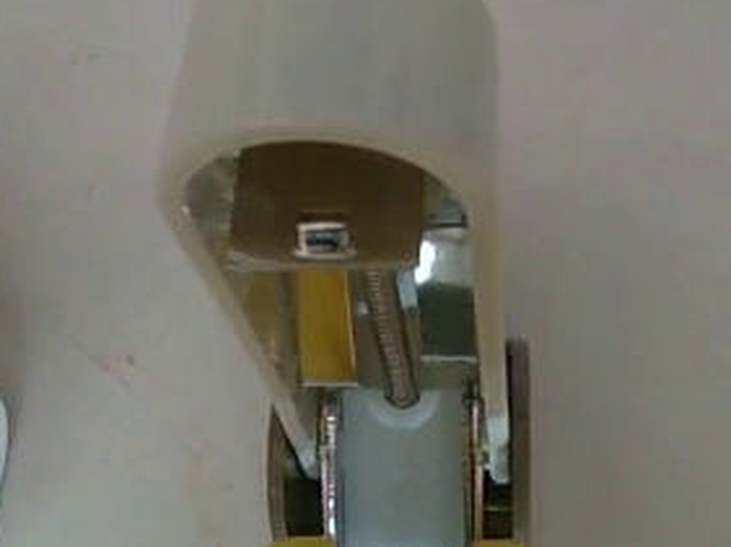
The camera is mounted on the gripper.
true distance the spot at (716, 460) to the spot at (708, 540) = 1.0cm.
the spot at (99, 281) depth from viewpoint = 13.4cm.
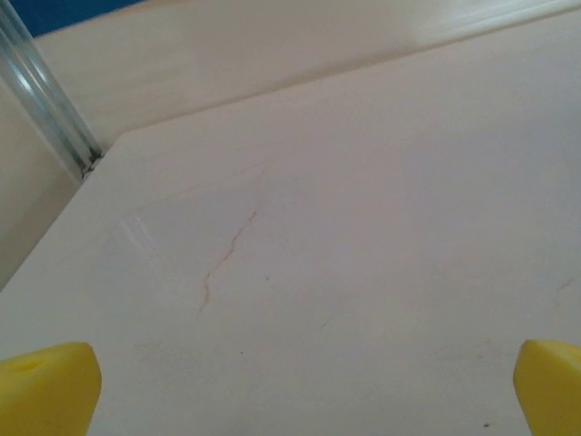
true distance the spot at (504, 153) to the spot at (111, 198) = 33.1cm.
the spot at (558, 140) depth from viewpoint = 26.3cm.
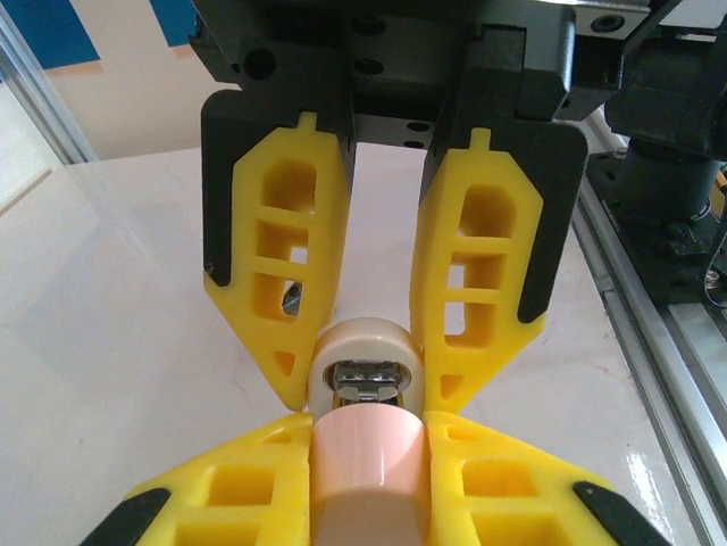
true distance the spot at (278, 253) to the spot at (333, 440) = 4.3cm.
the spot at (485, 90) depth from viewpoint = 8.0cm.
